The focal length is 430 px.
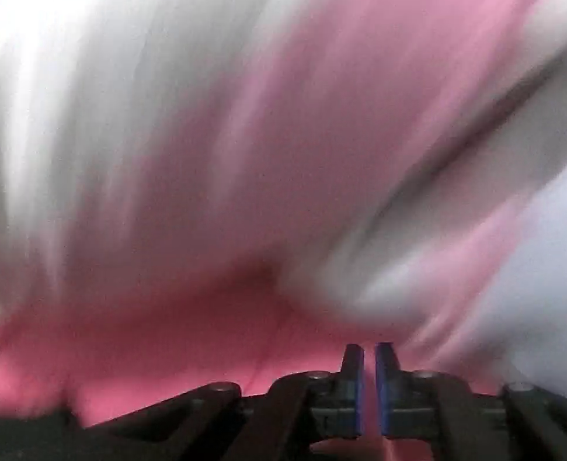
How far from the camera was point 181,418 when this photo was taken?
80mm

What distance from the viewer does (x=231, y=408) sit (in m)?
0.08

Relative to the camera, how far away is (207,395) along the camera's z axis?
8.6 centimetres

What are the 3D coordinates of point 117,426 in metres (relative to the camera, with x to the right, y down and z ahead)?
(-0.033, 0.036, 0.072)

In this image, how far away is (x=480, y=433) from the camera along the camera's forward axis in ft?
0.21

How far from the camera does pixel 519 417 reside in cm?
6.8

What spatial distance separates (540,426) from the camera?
6.2 centimetres

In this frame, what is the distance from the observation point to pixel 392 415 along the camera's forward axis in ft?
0.28

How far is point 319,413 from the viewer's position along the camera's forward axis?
0.288 ft

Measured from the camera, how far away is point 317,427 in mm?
88

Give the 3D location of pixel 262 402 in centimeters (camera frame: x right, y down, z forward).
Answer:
(-0.5, 3.4, 8.3)

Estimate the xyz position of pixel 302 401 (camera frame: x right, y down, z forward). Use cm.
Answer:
(0.3, 3.5, 8.4)
